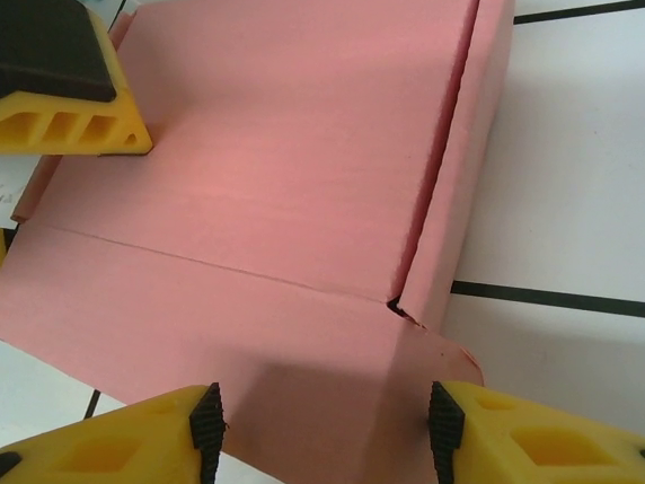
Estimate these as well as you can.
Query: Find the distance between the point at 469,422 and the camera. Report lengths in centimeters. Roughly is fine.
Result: 7 cm
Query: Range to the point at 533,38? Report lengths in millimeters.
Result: 153 mm
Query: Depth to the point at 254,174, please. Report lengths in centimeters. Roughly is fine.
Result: 12 cm
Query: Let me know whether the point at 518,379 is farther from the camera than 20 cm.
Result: no
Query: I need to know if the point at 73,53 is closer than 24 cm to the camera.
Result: yes
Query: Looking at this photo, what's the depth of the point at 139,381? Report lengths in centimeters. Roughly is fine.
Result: 11 cm
